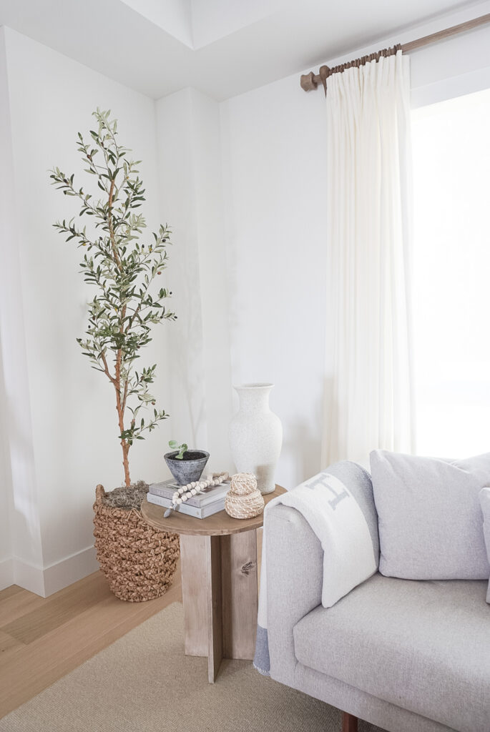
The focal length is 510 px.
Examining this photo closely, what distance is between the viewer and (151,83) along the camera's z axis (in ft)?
9.20

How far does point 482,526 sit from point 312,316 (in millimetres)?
1481

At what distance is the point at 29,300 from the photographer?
2305 mm

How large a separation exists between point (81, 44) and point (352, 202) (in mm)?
1477

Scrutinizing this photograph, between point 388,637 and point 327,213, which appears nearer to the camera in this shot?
point 388,637

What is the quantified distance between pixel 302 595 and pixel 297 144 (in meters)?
2.26

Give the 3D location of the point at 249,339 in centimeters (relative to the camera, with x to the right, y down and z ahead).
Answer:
(3, -16, 303)

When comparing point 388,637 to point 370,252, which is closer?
point 388,637

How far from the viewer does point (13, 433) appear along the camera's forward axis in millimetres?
2395

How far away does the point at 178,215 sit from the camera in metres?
2.96

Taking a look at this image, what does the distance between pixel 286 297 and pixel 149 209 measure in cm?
96

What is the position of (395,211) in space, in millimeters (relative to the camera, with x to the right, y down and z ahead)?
(695, -710, 2344)

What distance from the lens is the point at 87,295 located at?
2.56m

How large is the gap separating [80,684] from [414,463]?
1.36m

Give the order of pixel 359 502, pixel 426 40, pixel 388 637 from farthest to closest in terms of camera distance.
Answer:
1. pixel 426 40
2. pixel 359 502
3. pixel 388 637

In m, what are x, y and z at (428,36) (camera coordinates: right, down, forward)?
(0.80, -1.43, 2.21)

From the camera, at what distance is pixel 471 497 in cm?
156

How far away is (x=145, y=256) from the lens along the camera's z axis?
2.37 metres

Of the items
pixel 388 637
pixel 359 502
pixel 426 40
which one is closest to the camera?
pixel 388 637

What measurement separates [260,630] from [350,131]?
7.09 ft

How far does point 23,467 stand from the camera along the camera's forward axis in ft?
7.80

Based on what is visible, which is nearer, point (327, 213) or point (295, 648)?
point (295, 648)

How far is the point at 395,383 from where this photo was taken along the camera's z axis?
2.36m
